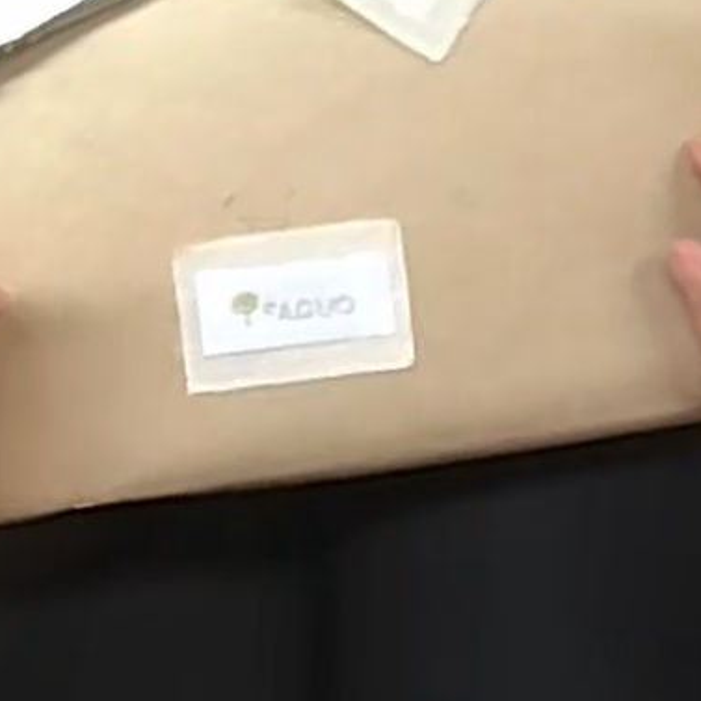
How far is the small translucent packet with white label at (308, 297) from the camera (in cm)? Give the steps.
Opposite edges: (178, 323), (411, 294)
Actual size ~ 5.7 cm
Size in the image = sqrt((411 - 178)**2 + (323 - 294)**2) = 235 px
Focal length ~ 1440 px
Depth = focal length * actual size / size in the image = 1440 * 5.7 / 235 = 34.9 cm
